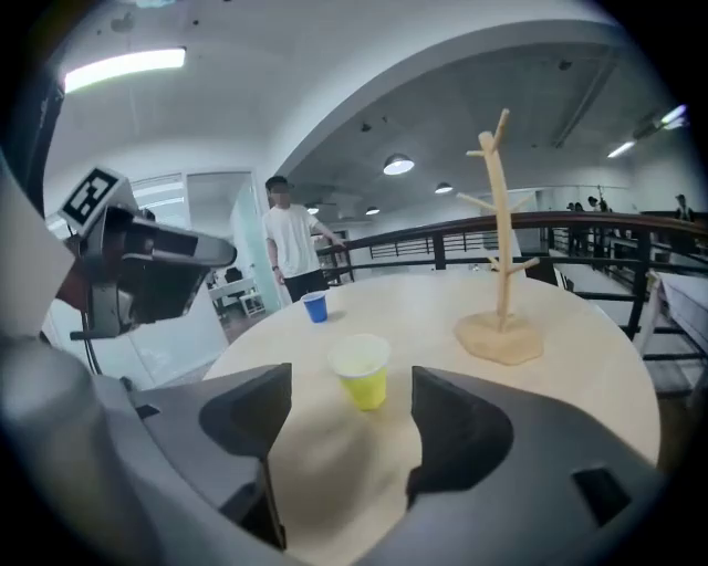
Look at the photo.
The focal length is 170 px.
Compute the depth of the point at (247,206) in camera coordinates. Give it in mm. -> It's 2194 mm away.
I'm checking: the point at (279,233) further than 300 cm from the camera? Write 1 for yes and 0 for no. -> 0
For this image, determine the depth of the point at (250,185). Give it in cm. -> The camera is 196.6 cm from the point at (250,185).
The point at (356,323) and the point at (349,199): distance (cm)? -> The distance is about 559.8 cm.
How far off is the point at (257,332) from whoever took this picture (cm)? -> That's 45.7 cm.
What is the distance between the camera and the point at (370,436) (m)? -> Close to 0.137 m.
